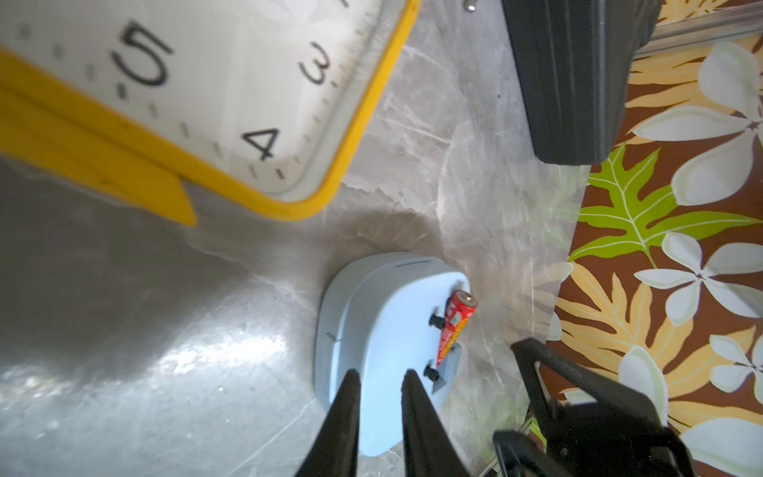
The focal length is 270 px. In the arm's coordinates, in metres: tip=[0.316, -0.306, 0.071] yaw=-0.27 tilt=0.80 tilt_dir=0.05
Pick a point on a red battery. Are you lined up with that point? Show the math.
Red battery: pixel (454, 326)
Where the gripper would land if lowered straight down: (301, 323)
Gap right in the picture ~ 0.068 m
Gap up in the picture ~ -0.011 m
Picture right, in the arm's axes = (cos(yaw), sin(yaw)) = (cos(-0.27), sin(-0.27)) = (0.964, -0.267)
Picture up, in the arm's axes = (-sin(yaw), cos(yaw)) = (0.267, 0.964)
Move = gap right * picture right + gap up * picture up = 0.068 * (0.964, -0.267) + (-0.011) * (0.267, 0.964) = (0.063, -0.029) m
Target = tip + move = (0.316, -0.306) + (0.063, -0.029) = (0.379, -0.335) m
Length of the move = sqrt(0.063**2 + (-0.029)**2) = 0.069 m
Lined up (within 0.02 m)? 0.069 >= 0.02, so no
